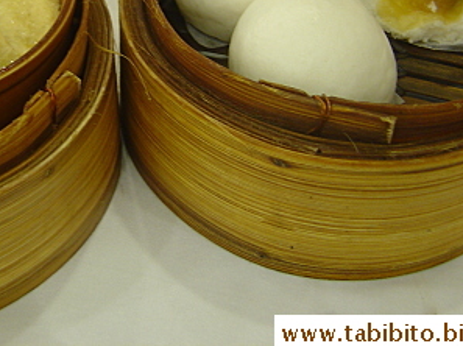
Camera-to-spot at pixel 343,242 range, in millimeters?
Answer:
385
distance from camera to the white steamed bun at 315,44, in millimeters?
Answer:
388
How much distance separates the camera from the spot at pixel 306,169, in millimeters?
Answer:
362
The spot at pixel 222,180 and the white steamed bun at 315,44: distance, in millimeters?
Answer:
61
